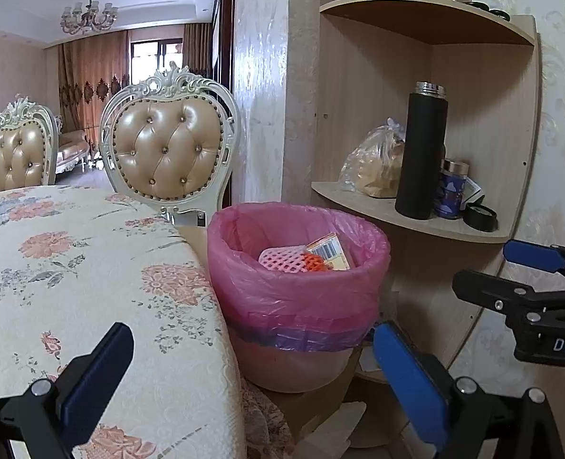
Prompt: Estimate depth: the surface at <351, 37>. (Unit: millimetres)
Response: Estimated at 475 mm.

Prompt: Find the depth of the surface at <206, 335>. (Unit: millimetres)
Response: Approximately 229 mm.

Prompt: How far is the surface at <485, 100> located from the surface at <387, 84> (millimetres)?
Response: Approximately 210 mm.

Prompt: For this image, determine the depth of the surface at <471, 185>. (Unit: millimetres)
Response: Somewhere near 475 mm.

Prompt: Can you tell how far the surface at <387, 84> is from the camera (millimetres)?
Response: About 534 mm from the camera.

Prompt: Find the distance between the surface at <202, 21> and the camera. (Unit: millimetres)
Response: The surface at <202, 21> sits about 3874 mm away.

